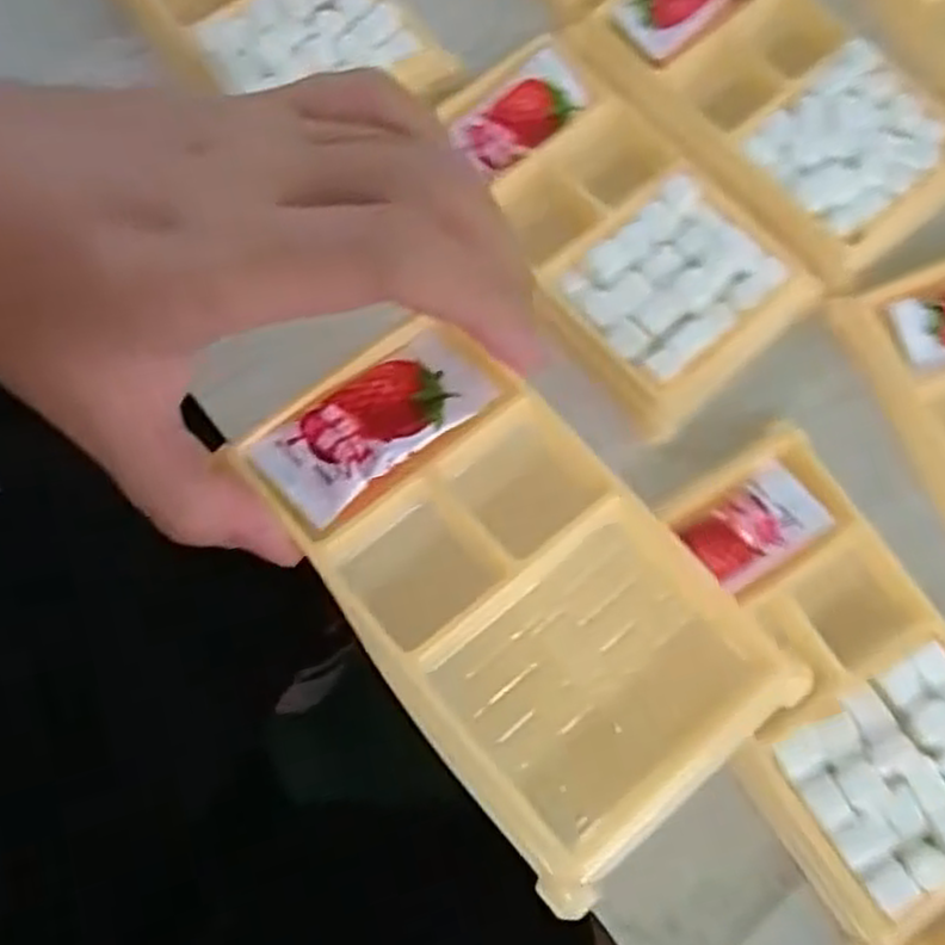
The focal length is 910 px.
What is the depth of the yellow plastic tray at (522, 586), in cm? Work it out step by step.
Endpoints: (299, 397), (689, 798)
True size ≈ 13.4 cm
Apparent size = √((689 − 299)² + (798 − 397)²) = 559 px
Depth = focal length × true size ÷ apparent size = 910 × 13.4 ÷ 559 = 21.8 cm
